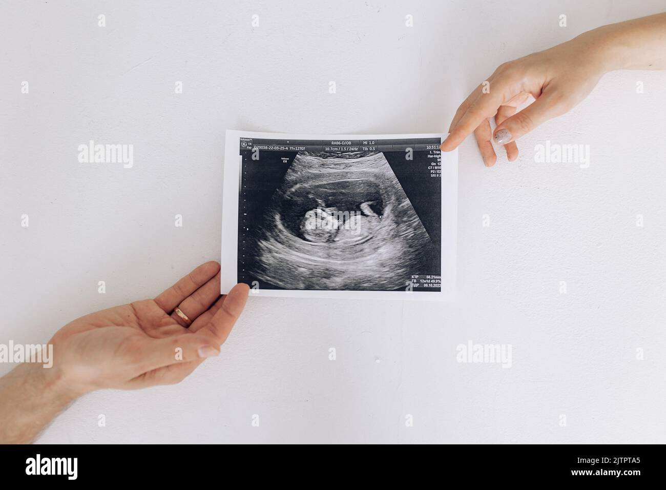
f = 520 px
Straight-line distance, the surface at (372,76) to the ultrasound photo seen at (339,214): 13 cm.
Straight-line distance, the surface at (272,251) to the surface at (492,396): 23 cm.
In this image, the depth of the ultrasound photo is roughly 47 cm.
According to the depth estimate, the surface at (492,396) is 46 cm from the camera.
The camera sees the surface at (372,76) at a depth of 48 cm.
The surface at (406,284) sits 46 cm from the camera.
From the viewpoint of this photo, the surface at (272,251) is 46 cm away.
